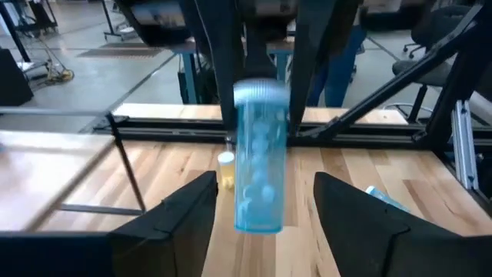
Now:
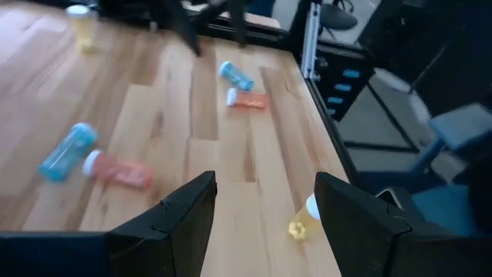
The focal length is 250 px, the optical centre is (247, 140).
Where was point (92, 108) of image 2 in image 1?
[249, 265]
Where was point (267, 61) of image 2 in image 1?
[408, 171]
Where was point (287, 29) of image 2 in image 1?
[419, 125]
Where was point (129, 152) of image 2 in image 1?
out of view
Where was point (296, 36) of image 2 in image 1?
[437, 134]
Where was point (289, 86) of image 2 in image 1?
[451, 205]
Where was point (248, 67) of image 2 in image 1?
[389, 182]
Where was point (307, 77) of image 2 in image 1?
[471, 187]
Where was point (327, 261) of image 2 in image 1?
out of view
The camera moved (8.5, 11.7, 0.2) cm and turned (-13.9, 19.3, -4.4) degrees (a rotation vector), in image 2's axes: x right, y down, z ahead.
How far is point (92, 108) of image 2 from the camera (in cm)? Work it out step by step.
Same point in image 1: (249, 265)
Lens distortion: small
Corrected for the turn = (249, 265) rotated by (13.9, -19.3, 4.4) degrees = (158, 197)
Disparity in y = 197 - 108 = 89 px
Pixels from centre = 197 - 140 = 57 px
Depth = (focal length * move down - pixels from centre * move ahead) / disparity = (250 * 11.7 - 57 * 0.2) / 89 = (2925 - 11.4) / 89 = 2913.6 / 89 = 32.7 cm
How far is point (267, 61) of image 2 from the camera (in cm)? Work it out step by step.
Same point in image 1: (408, 171)
Lens distortion: small
Corrected for the turn = (408, 171) rotated by (13.9, -19.3, 4.4) degrees = (306, 117)
Disparity in y = 117 - 61 = 56 px
Pixels from centre = 117 - 140 = -23 px
Depth = (focal length * move down - pixels from centre * move ahead) / disparity = (250 * 11.7 - (-23) * 0.2) / 56 = (2925 - (-4.6)) / 56 = 2929.6 / 56 = 52.3 cm
